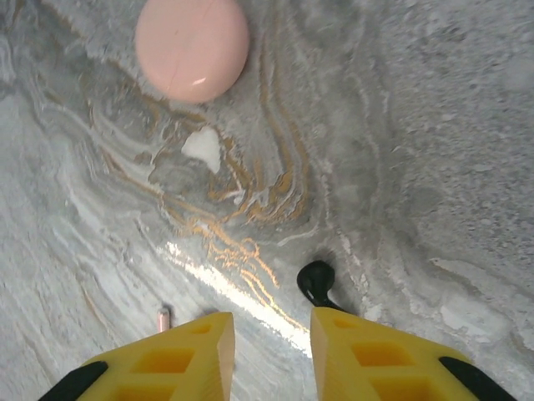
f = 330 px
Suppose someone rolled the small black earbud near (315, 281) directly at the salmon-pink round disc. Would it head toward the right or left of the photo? Left
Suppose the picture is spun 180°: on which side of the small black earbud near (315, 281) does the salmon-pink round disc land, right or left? Right
